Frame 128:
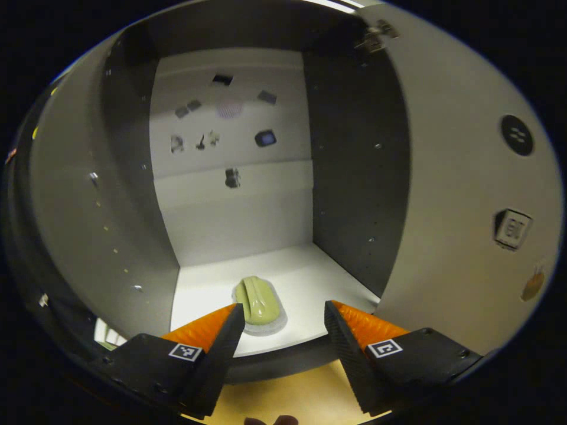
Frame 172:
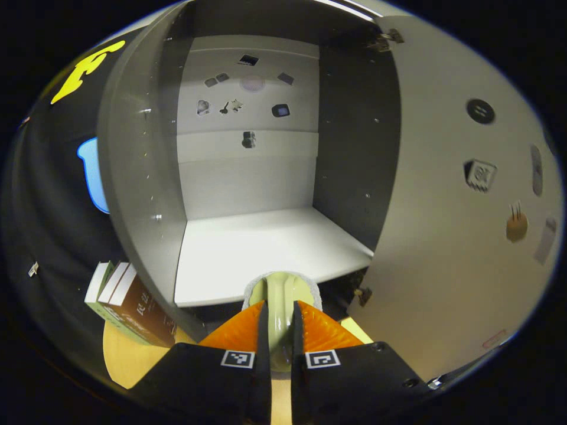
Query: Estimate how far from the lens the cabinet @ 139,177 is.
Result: ~16.6 cm
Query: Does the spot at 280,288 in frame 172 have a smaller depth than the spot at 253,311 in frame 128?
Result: yes
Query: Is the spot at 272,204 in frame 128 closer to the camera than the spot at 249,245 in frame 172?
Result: no
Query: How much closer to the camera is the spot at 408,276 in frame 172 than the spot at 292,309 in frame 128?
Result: 4.2 cm
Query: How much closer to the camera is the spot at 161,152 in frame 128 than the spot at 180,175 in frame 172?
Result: 7.7 cm
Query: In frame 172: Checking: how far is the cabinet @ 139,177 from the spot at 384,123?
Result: ~37.6 cm
